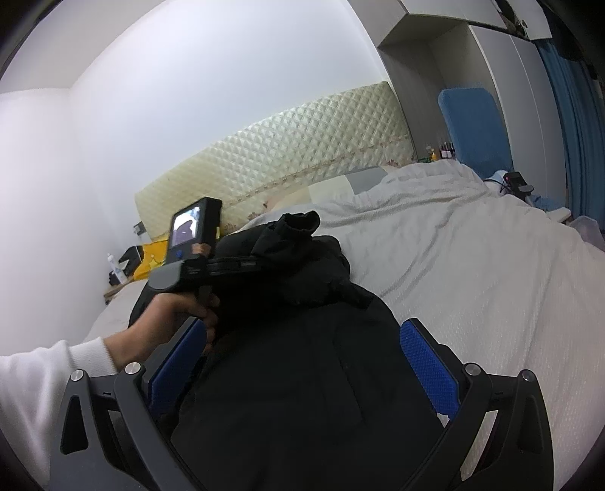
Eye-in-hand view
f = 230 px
Question: what is distance between point (276, 286) and point (261, 370)
Answer in cm.
Answer: Estimated: 13.3 cm.

Question: How far into the scene is point (154, 129), counting from the camera? Answer in cm.
Answer: About 109.3 cm from the camera.

Question: Is point (440, 275) less than 20 cm away from where the picture was taken?
Answer: No

Question: Depth reading at point (155, 170)? Answer in cm.
Answer: 120.1 cm or so.

